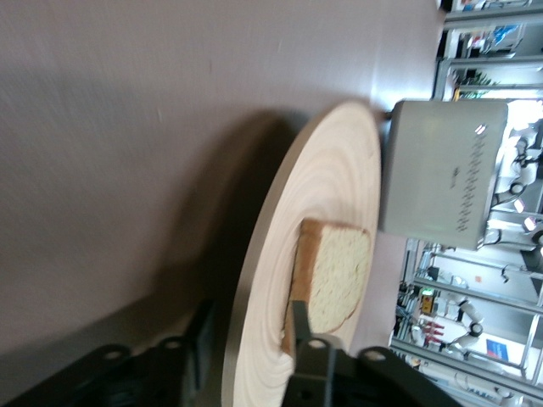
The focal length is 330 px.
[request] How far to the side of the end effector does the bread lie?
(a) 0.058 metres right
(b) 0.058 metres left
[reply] (a) 0.058 metres right
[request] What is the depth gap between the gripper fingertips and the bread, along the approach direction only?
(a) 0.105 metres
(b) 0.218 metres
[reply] (a) 0.105 metres
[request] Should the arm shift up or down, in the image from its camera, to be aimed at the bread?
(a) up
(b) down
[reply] (a) up
